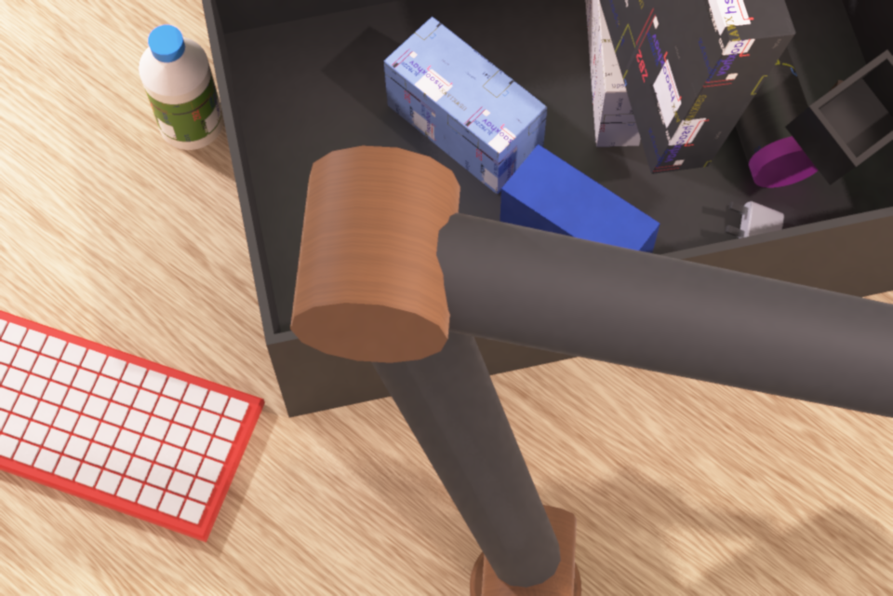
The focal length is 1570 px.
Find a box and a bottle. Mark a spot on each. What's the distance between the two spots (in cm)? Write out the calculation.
Box: at (464, 103), depth ≈ 137.6 cm
Bottle: at (180, 89), depth ≈ 136.3 cm
Offset across the image ≈ 24.6 cm
Depth offset = 137.6 - 136.3 = 1.3 cm
Distance = sqrt(offset across the image^2 + depth offset^2) = sqrt(24.6^2 + 1.3^2) = 24.6 cm
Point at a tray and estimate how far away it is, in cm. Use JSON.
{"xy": [848, 120], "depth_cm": 134.1}
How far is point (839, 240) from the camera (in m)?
1.255
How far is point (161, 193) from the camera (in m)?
1.437
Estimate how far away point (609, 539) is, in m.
1.305
